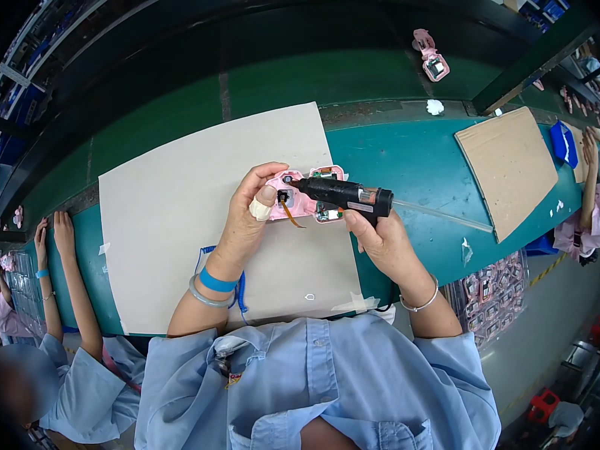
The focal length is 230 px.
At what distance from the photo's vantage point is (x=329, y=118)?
0.364m

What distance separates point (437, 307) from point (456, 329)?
0.070m

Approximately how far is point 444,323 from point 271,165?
0.333 metres

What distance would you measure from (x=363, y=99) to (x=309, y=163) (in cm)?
16.9

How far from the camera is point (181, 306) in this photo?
0.957ft

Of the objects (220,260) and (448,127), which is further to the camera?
(448,127)

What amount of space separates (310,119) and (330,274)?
258 millimetres

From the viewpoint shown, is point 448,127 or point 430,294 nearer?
point 430,294

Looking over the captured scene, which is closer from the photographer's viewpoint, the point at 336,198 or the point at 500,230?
the point at 336,198

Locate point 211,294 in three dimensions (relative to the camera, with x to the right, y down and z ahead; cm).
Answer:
(-12.2, 9.7, 29.3)

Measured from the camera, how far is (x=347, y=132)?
36.4 centimetres

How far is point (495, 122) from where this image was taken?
1.136 feet

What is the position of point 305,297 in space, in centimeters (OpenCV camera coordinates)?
(0.8, 11.3, 35.0)

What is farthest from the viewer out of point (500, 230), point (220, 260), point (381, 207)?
point (500, 230)

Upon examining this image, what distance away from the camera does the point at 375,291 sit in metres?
0.350

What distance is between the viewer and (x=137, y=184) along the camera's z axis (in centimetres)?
36.3

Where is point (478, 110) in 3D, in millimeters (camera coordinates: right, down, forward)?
(398, -254, 349)

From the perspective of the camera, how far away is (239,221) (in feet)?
0.877

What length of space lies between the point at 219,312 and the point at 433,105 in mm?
541

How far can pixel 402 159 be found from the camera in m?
0.358

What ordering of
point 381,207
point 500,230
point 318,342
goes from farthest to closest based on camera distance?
point 500,230 → point 318,342 → point 381,207

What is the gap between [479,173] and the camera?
0.341 metres

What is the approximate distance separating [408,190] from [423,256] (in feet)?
0.384
